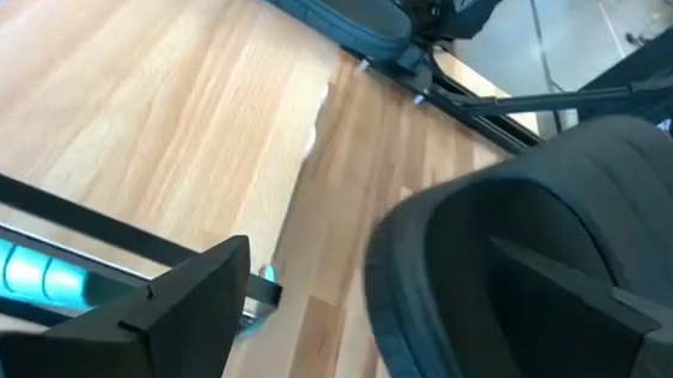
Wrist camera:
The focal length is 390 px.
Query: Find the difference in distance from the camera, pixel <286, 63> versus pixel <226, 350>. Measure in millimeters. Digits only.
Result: 219
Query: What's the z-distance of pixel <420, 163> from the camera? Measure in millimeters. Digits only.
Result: 569
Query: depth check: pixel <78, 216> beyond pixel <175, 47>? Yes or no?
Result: no
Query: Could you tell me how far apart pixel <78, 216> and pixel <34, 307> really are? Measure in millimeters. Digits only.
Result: 175
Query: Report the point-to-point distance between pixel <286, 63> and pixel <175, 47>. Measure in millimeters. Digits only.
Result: 83
